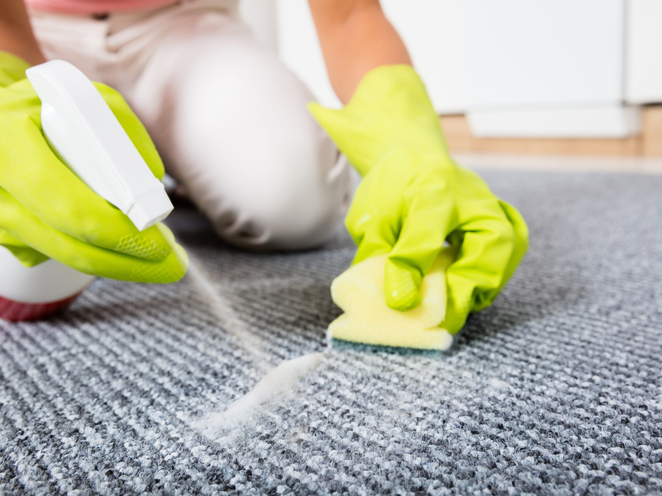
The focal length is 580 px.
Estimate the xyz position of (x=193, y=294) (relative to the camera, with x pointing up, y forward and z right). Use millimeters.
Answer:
(-47, 580, -137)

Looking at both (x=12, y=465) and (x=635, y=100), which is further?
(x=635, y=100)

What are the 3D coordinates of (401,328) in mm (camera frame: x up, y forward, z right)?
(-56, 407, 49)

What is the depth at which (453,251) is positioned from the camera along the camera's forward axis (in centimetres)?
45

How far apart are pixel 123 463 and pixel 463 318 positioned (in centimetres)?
24

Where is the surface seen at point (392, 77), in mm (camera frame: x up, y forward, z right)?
(148, 507, 53)

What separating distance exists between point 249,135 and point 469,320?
38 cm

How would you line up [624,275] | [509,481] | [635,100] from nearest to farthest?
[509,481]
[624,275]
[635,100]

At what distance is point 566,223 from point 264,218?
412 mm

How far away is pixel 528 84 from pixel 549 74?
0.22ft

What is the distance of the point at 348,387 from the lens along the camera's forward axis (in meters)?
0.37

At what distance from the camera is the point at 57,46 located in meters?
0.73

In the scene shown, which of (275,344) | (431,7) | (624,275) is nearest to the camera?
(275,344)

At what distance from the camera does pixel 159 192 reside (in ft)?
1.08

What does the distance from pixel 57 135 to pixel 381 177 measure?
23cm

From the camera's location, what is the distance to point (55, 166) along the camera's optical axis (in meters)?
0.35

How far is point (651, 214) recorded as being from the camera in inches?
31.8

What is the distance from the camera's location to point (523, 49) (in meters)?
1.61

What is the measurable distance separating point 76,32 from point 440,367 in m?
0.63

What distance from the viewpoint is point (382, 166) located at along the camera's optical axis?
1.49 feet

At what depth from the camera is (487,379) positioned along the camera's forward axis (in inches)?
14.6

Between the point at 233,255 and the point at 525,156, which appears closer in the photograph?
the point at 233,255
